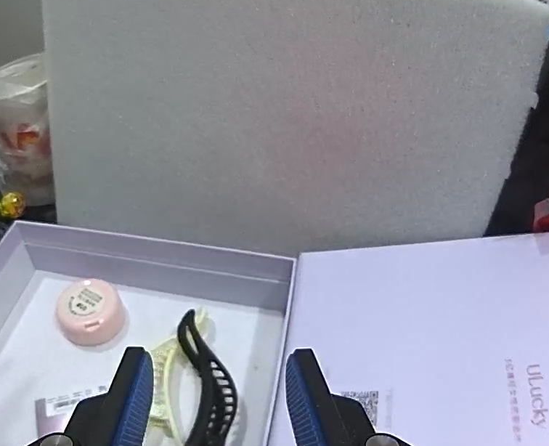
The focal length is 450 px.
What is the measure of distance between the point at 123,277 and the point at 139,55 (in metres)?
0.167

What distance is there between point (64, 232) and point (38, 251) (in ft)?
0.135

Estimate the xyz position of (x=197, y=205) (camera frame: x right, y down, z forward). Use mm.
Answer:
(-56, -13, 320)

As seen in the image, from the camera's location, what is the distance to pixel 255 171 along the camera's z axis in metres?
0.290

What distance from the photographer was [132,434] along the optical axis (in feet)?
0.268

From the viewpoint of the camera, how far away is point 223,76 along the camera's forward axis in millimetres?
264

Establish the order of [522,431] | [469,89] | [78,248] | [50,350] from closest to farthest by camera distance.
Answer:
[522,431]
[469,89]
[50,350]
[78,248]

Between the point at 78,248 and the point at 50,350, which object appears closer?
the point at 50,350

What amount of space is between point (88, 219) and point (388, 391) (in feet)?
0.946

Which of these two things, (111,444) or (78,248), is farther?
(78,248)

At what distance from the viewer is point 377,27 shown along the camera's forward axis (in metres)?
0.217

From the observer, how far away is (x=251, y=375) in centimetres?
28.7

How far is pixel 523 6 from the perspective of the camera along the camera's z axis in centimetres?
18.3

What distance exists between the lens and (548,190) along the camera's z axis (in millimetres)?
227

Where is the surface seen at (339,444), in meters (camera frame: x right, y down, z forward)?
(0.013, 0.041, 0.076)

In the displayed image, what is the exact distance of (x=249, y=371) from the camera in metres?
0.288

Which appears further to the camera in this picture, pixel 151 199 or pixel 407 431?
pixel 151 199

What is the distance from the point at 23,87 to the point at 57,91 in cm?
5.1

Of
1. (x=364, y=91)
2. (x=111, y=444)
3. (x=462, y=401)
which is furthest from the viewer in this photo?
(x=364, y=91)

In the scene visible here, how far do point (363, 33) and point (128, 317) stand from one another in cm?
25.0

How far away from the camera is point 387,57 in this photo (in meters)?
0.224

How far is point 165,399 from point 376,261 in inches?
6.08

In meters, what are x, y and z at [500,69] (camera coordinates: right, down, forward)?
(0.122, -0.081, 0.207)
